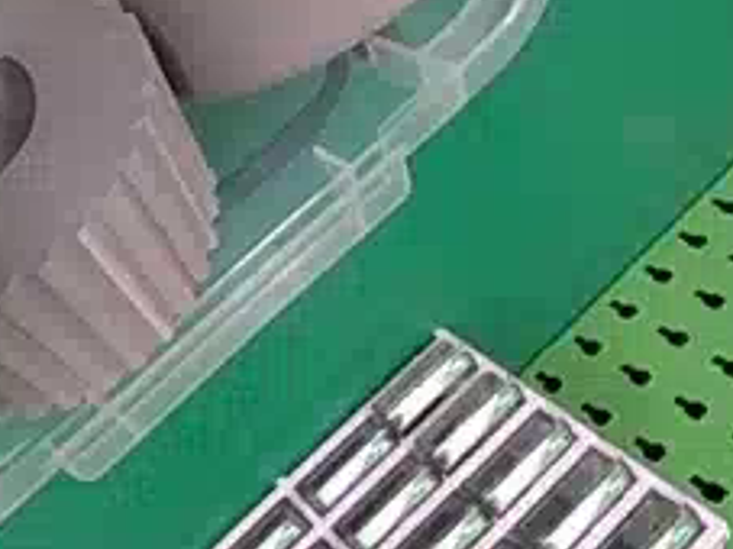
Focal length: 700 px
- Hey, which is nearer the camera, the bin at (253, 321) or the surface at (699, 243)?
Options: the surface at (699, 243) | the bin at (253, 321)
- the bin at (253, 321)
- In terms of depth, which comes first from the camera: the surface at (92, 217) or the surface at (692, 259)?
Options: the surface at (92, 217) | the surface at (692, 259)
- the surface at (92, 217)
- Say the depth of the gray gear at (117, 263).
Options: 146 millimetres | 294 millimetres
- 146 millimetres
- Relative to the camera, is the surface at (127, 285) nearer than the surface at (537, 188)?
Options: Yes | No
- Yes
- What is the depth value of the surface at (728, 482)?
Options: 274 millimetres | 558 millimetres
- 558 millimetres
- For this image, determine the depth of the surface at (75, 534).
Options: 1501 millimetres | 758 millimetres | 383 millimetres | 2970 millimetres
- 383 millimetres
